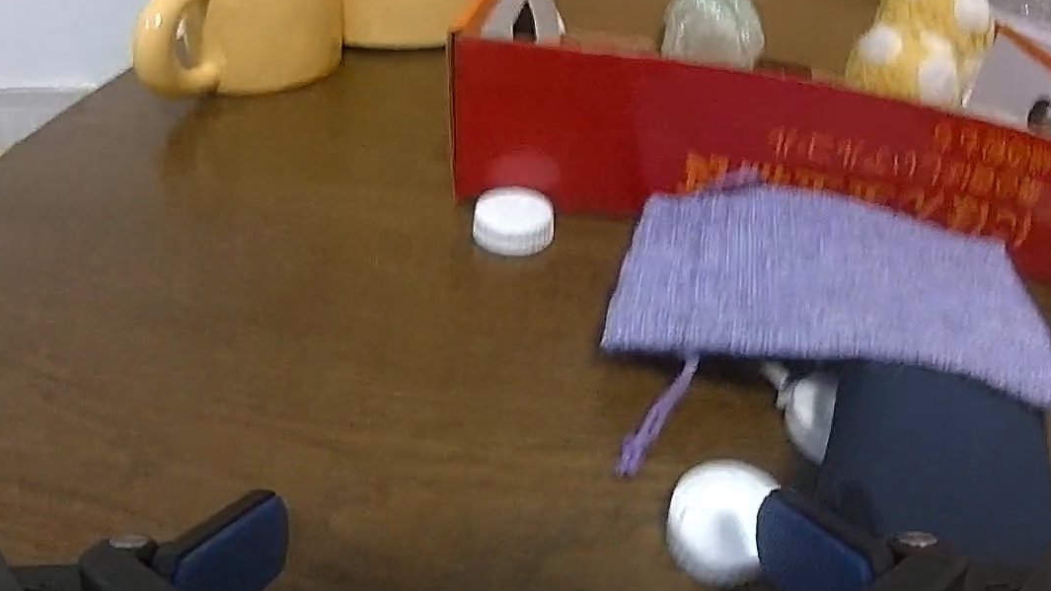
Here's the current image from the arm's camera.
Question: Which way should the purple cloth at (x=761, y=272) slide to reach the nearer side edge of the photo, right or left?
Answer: Right

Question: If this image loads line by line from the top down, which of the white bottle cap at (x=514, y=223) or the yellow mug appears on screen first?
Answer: The yellow mug

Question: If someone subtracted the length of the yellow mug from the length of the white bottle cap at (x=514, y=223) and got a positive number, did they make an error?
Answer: Yes

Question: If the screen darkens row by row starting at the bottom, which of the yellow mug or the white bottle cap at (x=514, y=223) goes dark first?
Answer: The white bottle cap

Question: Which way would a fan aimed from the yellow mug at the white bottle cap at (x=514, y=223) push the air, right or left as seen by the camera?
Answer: Right

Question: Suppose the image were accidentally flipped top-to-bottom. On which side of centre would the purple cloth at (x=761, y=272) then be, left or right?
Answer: Right

